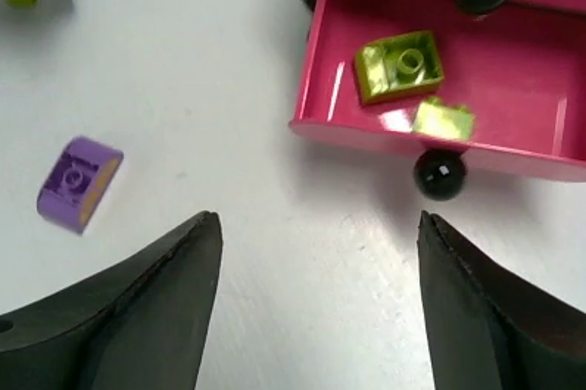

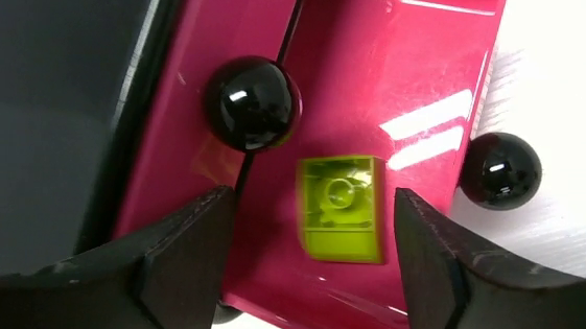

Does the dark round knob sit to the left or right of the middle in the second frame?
Right.
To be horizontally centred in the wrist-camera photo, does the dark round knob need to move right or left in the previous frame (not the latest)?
Left.
